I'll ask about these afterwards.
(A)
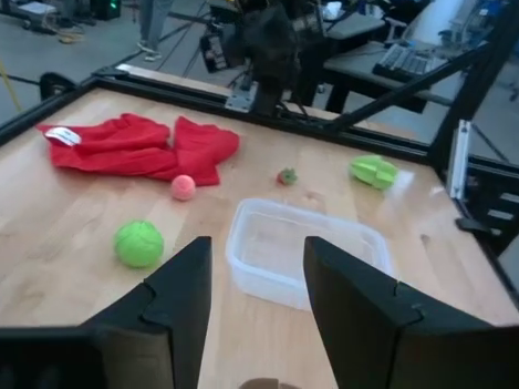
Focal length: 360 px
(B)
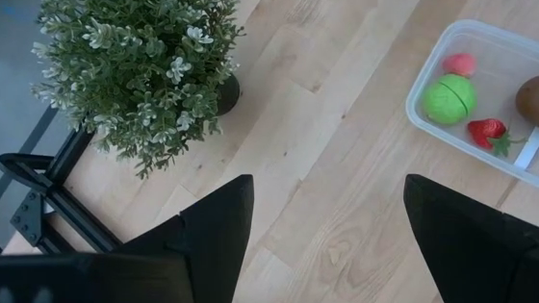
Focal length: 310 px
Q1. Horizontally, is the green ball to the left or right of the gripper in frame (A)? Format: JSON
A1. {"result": "left"}

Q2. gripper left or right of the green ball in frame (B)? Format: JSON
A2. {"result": "left"}

